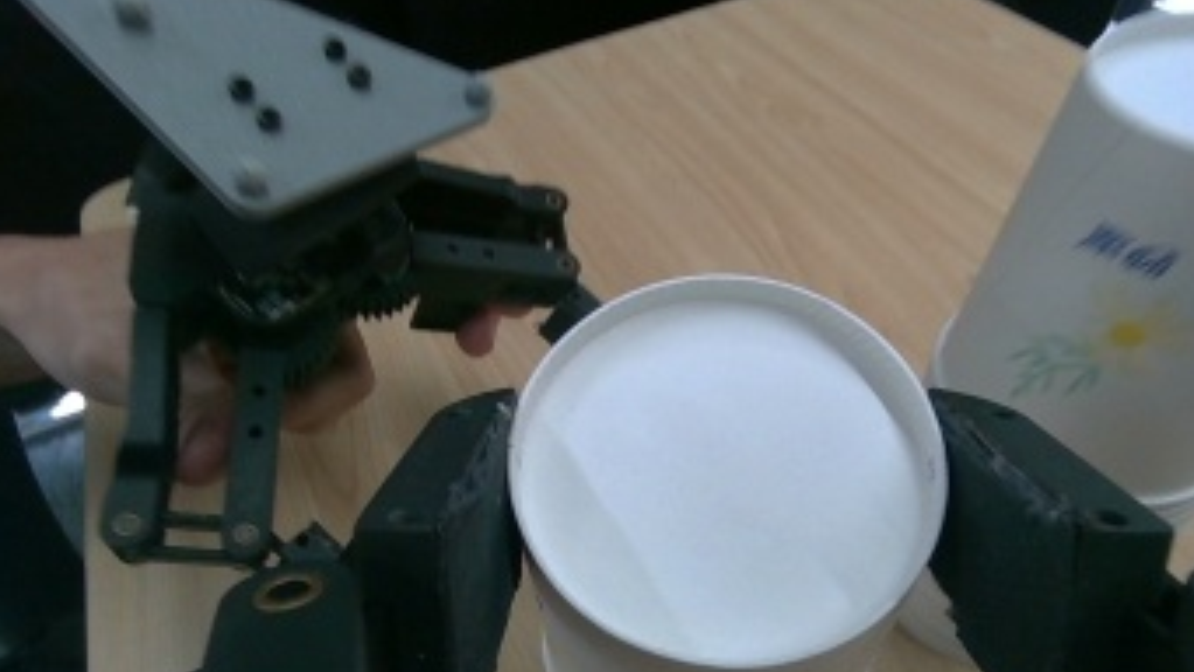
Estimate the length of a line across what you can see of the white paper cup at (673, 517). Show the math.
True size ≈ 4.6 cm
Edge pixels: (513, 441), (890, 620)
Size in pixels = √((890 − 513)² + (620 − 441)²) = 417 px
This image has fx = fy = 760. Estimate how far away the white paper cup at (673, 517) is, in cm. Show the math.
Distance from the camera = focal length × true size ÷ size in pixels = 760 × 4.6 ÷ 417 = 8.4 cm
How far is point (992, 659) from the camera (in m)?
0.08
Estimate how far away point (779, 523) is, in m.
0.09
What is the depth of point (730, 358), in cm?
9.7
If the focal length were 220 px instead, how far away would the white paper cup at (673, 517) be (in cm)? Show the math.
Distance from the camera = focal length × true size ÷ size in pixels = 220 × 4.6 ÷ 417 = 2.4 cm
